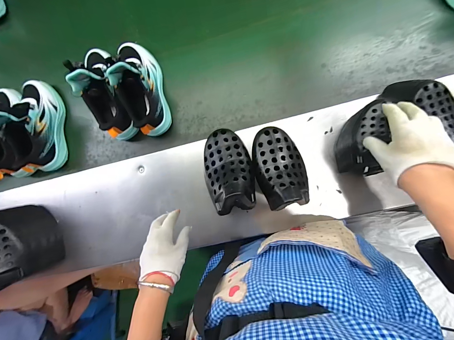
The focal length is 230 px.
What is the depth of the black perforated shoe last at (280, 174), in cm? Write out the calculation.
Opposite edges: (268, 126), (286, 206)
Real size across the line of sight ≈ 12.3 cm
Apparent size = √((286 - 268)² + (206 - 126)²) = 82 px
Distance = focal length × real size / apparent size = 230 × 12.3 / 82 = 34.5 cm
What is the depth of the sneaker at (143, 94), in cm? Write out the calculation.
Opposite edges: (118, 47), (168, 130)
Real size across the line of sight ≈ 21.7 cm
Apparent size = √((168 - 118)² + (130 - 47)²) = 97 px
Distance = focal length × real size / apparent size = 230 × 21.7 / 97 = 51.5 cm
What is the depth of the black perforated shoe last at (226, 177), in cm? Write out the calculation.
Opposite edges: (215, 130), (230, 212)
Real size across the line of sight ≈ 12.3 cm
Apparent size = √((230 - 215)² + (212 - 130)²) = 83 px
Distance = focal length × real size / apparent size = 230 × 12.3 / 83 = 34.1 cm
